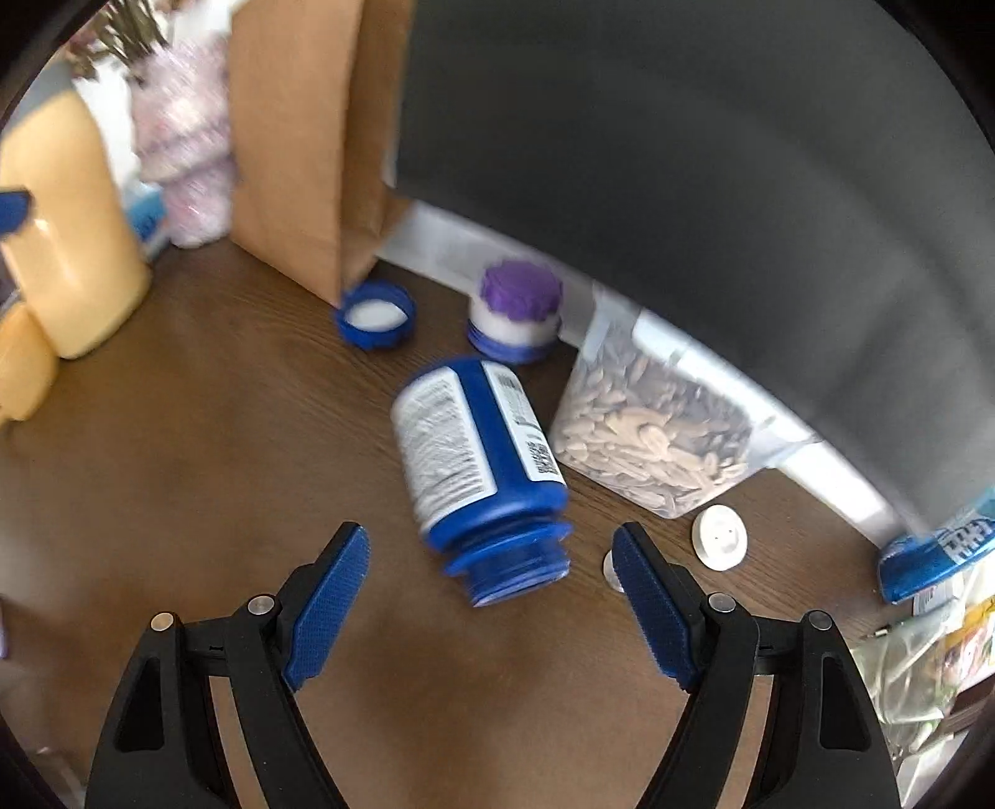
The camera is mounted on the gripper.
Imagine looking back at the camera from the far side of the scene. Would the blue bottle located at (479, 461) be on your right or left compared to the small white lid located at (720, 536)?
Right.
Suppose the small white lid located at (720, 536) gets nudged to the right in the picture; would it end up more centred?
No.
